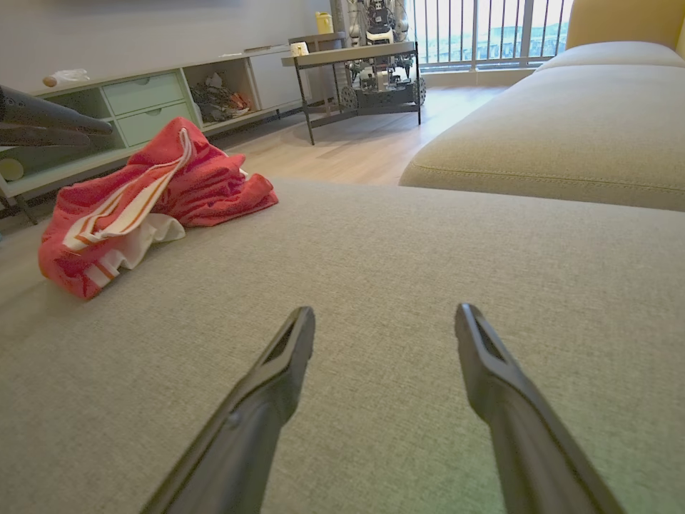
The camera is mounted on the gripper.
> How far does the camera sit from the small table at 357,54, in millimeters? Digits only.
2047
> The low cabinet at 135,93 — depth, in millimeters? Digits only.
1981
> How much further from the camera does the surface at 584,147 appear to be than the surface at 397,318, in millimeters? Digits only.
281
